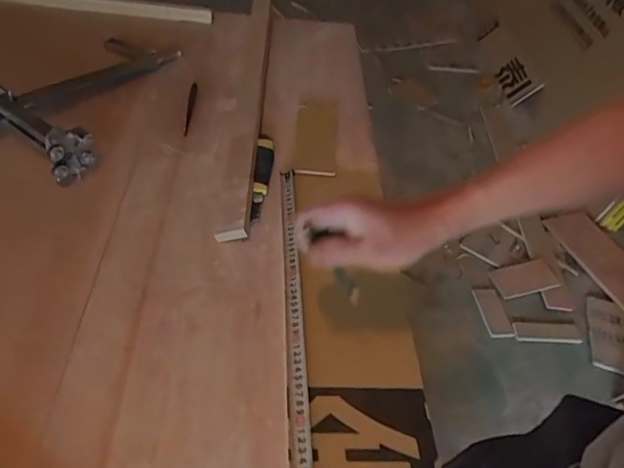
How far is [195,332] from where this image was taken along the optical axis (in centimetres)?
59.4

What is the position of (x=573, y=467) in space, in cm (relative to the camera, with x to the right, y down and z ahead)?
(24.8, 22.3, 49.7)

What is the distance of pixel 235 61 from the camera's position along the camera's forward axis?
40.00 inches

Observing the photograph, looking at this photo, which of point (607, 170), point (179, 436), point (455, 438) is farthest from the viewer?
point (455, 438)

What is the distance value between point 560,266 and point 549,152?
4.531 feet

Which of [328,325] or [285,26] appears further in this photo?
[285,26]

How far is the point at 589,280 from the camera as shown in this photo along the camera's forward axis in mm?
1668

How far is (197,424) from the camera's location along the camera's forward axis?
0.531 meters

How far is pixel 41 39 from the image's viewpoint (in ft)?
3.002

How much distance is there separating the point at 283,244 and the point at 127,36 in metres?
0.713

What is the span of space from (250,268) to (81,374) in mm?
237

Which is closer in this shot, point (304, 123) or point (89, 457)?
point (89, 457)

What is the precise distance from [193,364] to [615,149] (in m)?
0.470

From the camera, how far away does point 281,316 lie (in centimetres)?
61.8

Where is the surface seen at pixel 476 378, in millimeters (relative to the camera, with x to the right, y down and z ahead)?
(466, 412, 1467)

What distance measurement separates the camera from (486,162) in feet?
6.987

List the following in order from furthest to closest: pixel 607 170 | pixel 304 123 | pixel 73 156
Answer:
1. pixel 304 123
2. pixel 73 156
3. pixel 607 170

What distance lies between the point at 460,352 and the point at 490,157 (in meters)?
0.961

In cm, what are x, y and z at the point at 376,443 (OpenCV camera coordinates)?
(6.7, 21.8, 53.3)

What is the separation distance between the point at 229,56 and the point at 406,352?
70.3 centimetres

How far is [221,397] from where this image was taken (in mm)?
551

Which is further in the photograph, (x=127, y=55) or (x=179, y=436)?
(x=127, y=55)

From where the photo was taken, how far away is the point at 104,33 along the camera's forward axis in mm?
1093
